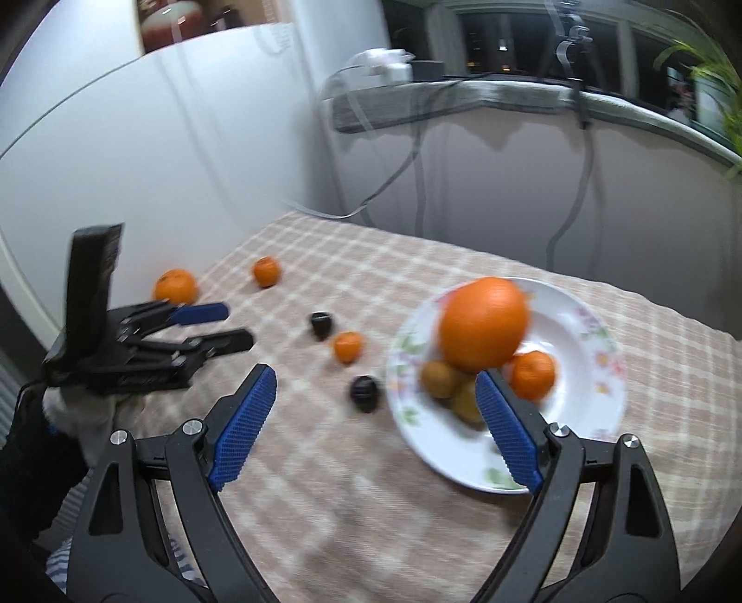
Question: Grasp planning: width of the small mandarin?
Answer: 1.1 inches

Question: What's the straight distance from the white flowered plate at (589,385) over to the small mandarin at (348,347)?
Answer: 7.8 inches

